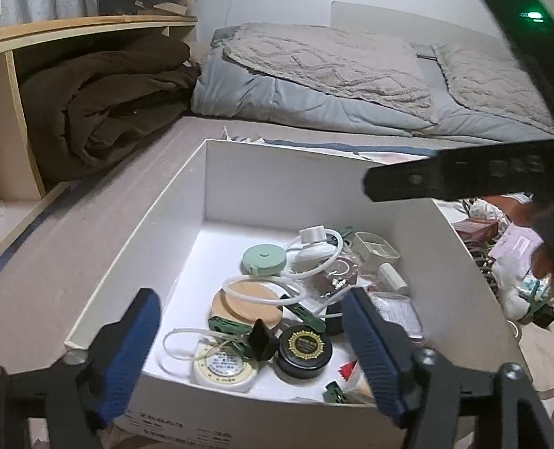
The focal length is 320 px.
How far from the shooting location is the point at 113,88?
453 mm

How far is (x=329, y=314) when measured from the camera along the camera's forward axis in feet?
0.914

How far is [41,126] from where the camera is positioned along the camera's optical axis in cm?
34.9

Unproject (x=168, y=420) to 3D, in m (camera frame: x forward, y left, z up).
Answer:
(0.146, 0.058, -0.111)

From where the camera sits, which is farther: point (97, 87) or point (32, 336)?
point (97, 87)

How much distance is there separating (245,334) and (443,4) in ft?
4.884

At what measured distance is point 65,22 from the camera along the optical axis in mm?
368

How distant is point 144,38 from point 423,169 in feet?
2.839

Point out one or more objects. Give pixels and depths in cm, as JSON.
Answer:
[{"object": "folded brown blanket", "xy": [107, 111], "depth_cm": 44.6}, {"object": "white tape roll", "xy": [223, 365], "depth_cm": 22.9}]

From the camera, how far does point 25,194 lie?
395 millimetres

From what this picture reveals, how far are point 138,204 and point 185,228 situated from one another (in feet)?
0.607

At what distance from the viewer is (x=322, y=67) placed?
861 mm

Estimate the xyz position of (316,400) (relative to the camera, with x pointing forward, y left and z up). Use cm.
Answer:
(23.1, -3.5, -14.4)

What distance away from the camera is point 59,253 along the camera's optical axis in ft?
1.159

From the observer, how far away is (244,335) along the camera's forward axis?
24.6cm

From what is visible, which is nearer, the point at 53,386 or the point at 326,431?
the point at 53,386

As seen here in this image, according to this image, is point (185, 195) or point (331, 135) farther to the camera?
point (331, 135)

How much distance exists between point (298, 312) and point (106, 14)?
1.228 meters
